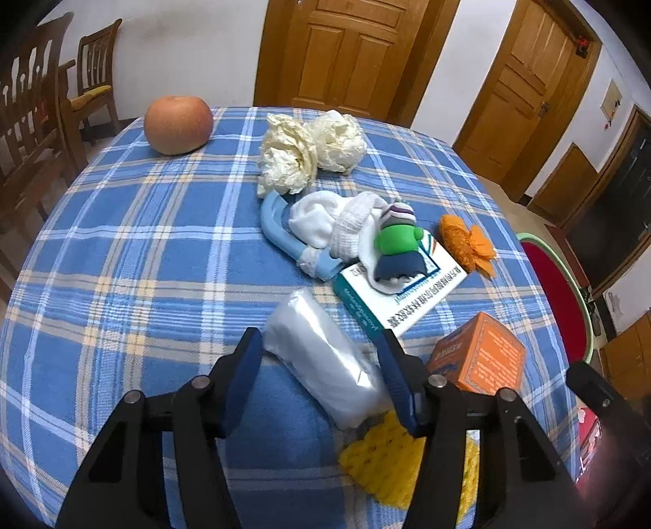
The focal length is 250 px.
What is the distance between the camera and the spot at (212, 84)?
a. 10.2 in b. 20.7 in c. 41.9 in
c
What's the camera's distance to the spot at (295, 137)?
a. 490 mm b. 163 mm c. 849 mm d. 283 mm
b
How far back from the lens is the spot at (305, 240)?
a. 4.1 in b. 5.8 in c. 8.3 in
b
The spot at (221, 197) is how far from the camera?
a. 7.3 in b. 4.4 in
a
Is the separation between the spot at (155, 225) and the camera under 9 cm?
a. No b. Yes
a
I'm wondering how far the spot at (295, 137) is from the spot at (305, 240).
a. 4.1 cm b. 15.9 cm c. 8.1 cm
c
